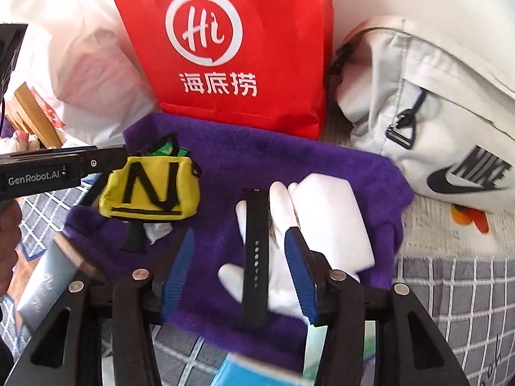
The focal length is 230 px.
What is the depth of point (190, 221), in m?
0.230
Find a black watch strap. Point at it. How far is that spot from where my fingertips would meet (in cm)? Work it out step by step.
Where the fingertips would meet: pixel (241, 236), depth ≈ 12.9 cm
Black watch strap: pixel (255, 254), depth ≈ 18.3 cm
Forward = object depth - fingertip depth = 18.3 - 12.9 = 5.4 cm
Right of the fingertips ≈ 1.2 cm
Down from the fingertips ≈ 3.2 cm
Total distance = sqrt(forward^2 + right^2 + down^2) = sqrt(5.4^2 + 1.2^2 + 3.2^2) = 6.4 cm
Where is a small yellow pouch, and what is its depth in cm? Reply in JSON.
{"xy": [152, 190], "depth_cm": 22.4}
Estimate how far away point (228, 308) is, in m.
0.170
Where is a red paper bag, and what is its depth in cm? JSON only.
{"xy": [235, 28], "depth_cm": 17.3}
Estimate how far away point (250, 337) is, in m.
0.142
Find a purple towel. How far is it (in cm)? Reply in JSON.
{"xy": [308, 159], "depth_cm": 23.7}
